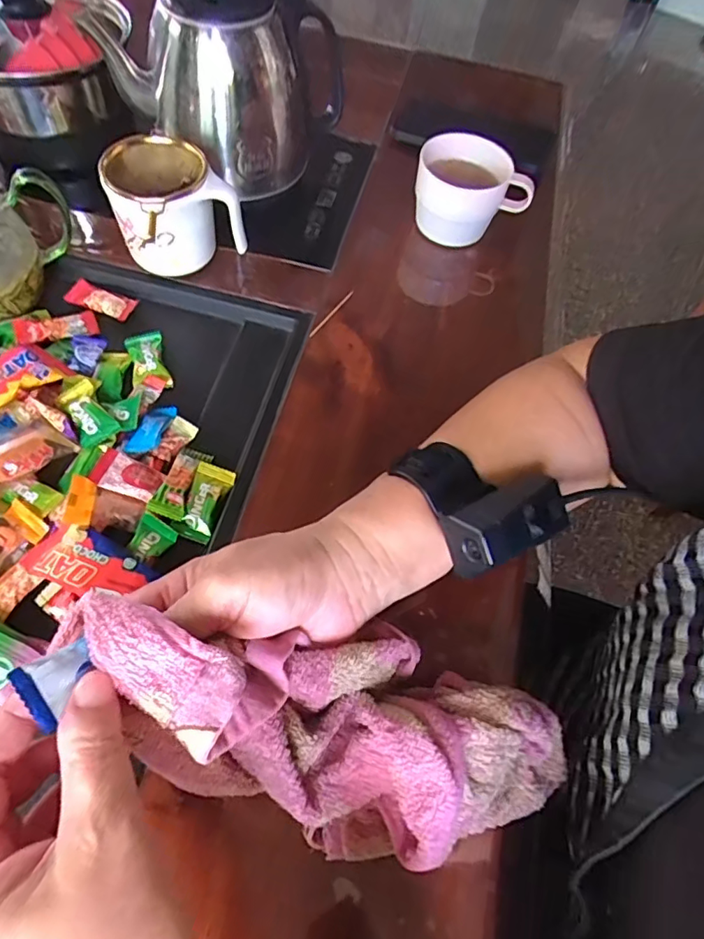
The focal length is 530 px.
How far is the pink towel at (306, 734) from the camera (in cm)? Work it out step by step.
Opposite edges: (74, 604), (528, 816)
Real span ≈ 23.1 cm
Span in pixels = sqrt((528 - 74)^2 + (816 - 604)^2) = 501 px
Depth = focal length * real span / span in pixels = 530 * 23.1 / 501 = 24.4 cm
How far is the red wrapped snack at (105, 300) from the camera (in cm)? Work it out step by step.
Opposite edges: (70, 288), (132, 312)
Real span ≈ 5.3 cm
Span in pixels = sqrt((132 - 70)^2 + (312 - 288)^2) = 66 px
Depth = focal length * real span / span in pixels = 530 * 5.3 / 66 = 42.6 cm
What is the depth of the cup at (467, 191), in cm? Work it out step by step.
Opposite edges: (414, 190), (535, 190)
Real span ≈ 10.8 cm
Span in pixels = 535 - 414 = 121 px
Depth = focal length * real span / span in pixels = 530 * 10.8 / 121 = 47.3 cm
